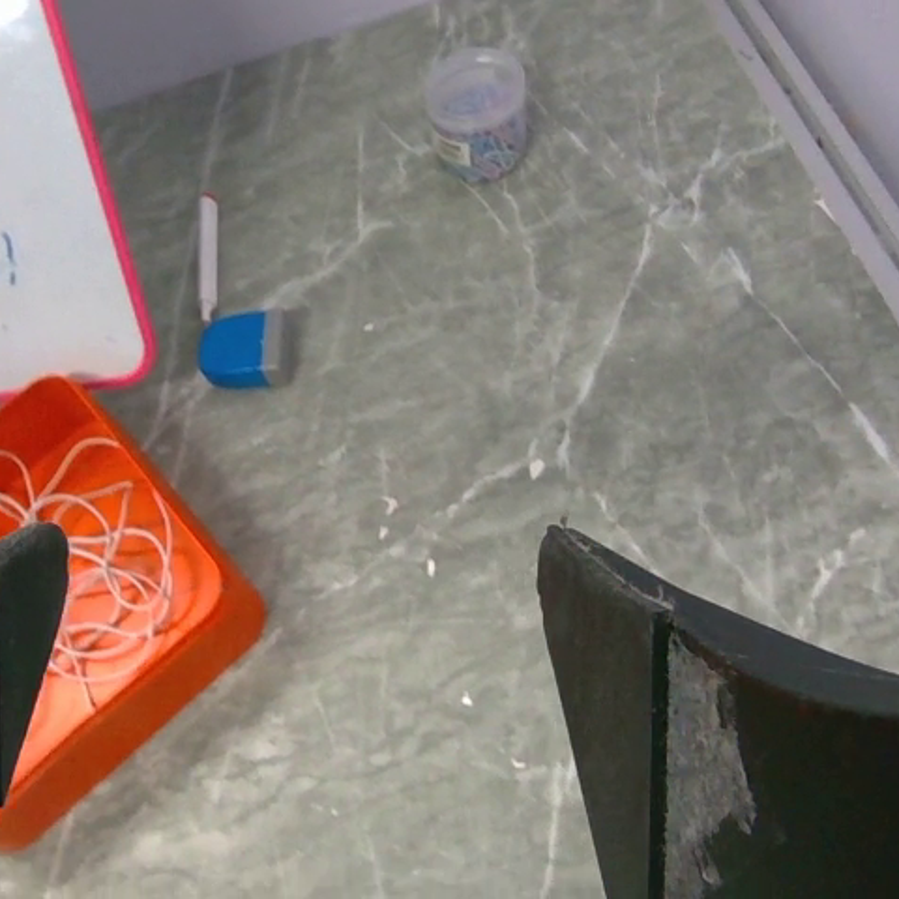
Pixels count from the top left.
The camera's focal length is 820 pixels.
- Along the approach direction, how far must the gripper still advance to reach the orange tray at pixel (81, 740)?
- approx. 5.2 centimeters
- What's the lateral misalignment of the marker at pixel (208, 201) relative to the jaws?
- 7.9 centimeters to the left
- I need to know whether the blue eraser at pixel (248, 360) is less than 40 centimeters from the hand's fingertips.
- yes
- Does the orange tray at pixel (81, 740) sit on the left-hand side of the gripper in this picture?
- yes
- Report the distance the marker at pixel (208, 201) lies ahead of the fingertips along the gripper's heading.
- approx. 39.7 centimeters
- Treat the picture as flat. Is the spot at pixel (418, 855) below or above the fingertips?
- below
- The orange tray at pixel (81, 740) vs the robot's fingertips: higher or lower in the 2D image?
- lower
